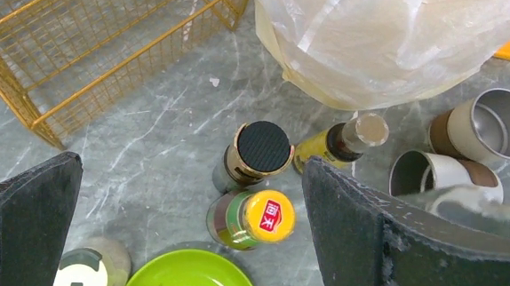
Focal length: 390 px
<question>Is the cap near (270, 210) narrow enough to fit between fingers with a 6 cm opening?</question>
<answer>Yes</answer>
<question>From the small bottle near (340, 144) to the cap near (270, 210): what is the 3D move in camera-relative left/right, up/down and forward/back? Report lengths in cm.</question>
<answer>7.8 cm to the left; 3.5 cm down; 9.6 cm back</answer>
